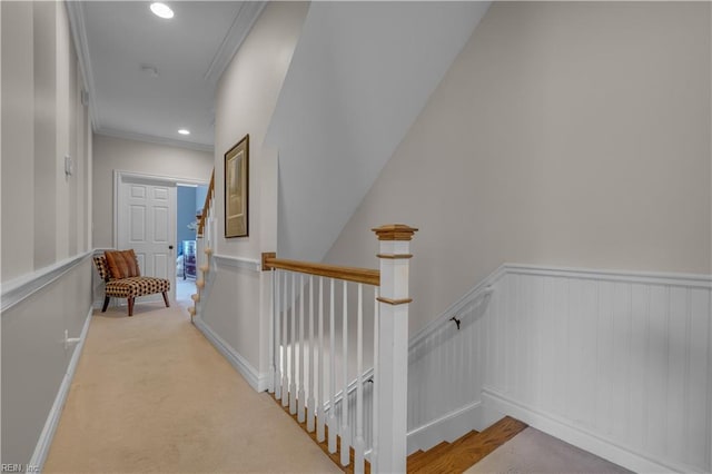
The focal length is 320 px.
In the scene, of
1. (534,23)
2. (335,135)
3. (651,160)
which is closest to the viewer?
(651,160)

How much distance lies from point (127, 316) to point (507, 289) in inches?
175

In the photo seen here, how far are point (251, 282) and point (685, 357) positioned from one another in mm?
2473

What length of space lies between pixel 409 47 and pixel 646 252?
6.09 feet

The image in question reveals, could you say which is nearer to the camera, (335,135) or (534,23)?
(534,23)

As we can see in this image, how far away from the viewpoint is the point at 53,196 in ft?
5.94

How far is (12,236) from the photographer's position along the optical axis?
1129mm

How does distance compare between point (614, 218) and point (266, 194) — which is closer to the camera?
point (614, 218)

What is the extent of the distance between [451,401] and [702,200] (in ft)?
6.01

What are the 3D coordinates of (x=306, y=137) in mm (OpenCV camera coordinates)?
(-365, -733, 2375)

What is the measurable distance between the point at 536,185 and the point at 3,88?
8.01 feet

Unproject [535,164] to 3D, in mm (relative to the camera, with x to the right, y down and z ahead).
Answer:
(1102, -447, 1979)

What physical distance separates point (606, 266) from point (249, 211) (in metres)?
2.29

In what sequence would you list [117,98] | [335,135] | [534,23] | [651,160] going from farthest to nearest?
[117,98] → [335,135] → [534,23] → [651,160]

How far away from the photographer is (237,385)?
2.30 metres

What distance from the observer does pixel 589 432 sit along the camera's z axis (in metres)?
1.69

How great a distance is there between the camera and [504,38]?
6.96 feet

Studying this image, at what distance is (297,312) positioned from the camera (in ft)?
13.0

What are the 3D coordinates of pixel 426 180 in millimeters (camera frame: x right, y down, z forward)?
(564, -449, 2576)

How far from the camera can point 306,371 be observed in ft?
10.9

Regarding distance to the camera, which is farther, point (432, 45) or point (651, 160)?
point (432, 45)

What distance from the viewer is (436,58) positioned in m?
2.35

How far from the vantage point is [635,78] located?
160cm
